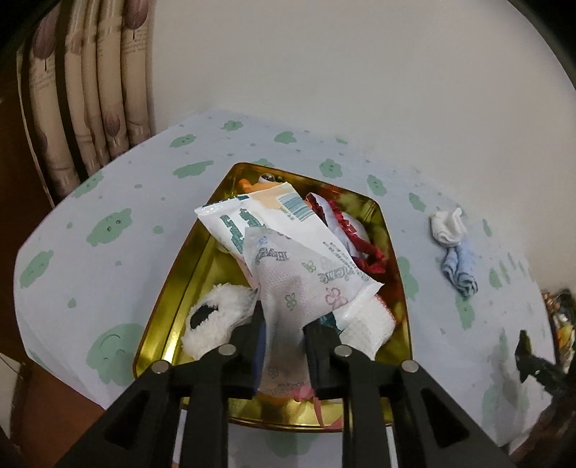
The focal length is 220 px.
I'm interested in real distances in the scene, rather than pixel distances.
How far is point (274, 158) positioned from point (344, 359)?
0.354 metres

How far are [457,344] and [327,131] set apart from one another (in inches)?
20.12

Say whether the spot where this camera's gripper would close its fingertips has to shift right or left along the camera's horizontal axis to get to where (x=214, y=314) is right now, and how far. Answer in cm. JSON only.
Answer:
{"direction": "left", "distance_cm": 4.3}

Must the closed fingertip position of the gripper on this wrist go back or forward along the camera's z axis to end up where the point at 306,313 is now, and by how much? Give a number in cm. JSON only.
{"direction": "back", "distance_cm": 2.9}

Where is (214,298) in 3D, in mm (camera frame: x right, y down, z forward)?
(-45, 32, 135)

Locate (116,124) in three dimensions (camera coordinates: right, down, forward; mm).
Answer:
(-503, -371, 440)

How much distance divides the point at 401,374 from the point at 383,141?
0.536 m

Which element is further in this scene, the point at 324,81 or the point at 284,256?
the point at 324,81

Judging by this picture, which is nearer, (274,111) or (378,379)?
(378,379)

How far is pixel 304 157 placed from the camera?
38.7cm

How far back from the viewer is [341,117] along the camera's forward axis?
44.5 centimetres

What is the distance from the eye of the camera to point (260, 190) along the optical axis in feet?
0.630

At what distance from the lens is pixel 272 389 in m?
0.106

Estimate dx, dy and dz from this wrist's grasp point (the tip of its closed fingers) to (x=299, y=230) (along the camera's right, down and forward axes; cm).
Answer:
(1.1, -4.8, 3.3)

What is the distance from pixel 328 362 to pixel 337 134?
1.736 feet

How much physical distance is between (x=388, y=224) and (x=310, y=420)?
282 millimetres

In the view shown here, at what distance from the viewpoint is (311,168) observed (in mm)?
366

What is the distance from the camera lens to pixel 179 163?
11.96 inches

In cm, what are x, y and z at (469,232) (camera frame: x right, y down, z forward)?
(42.0, -3.5, 36.9)

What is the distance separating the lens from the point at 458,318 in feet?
0.707

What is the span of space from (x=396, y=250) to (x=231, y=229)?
22.3 centimetres

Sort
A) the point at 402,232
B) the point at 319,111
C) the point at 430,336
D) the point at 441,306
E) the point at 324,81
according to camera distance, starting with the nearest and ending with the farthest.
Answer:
1. the point at 430,336
2. the point at 441,306
3. the point at 402,232
4. the point at 324,81
5. the point at 319,111

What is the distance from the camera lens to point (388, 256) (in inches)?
7.67

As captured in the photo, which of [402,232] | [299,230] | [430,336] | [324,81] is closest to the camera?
[299,230]

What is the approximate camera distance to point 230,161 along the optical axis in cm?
33.1

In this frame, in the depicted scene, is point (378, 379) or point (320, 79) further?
point (320, 79)

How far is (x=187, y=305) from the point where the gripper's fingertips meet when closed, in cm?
7.8
